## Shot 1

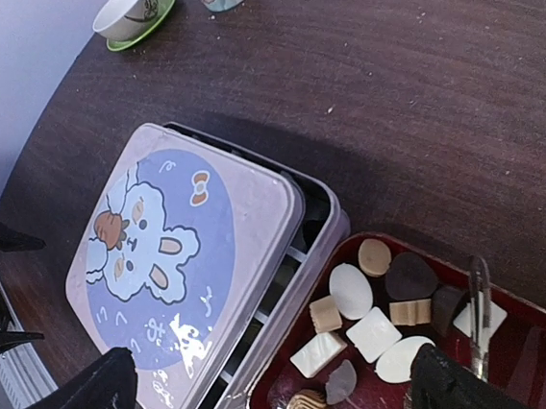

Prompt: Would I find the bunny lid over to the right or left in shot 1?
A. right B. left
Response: B. left

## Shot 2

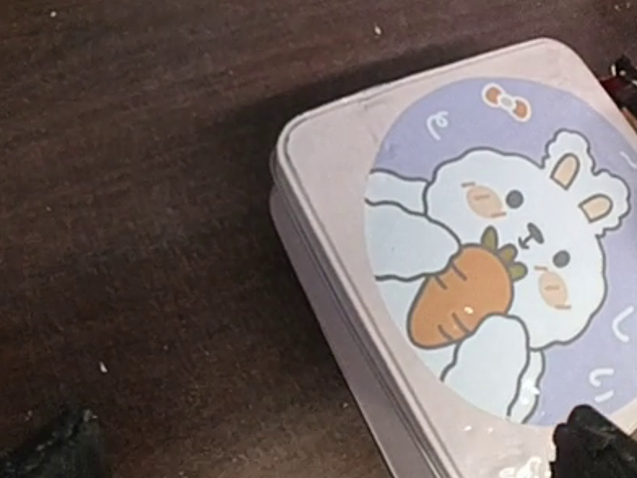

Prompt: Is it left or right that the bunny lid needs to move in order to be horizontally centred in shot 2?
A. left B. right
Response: A. left

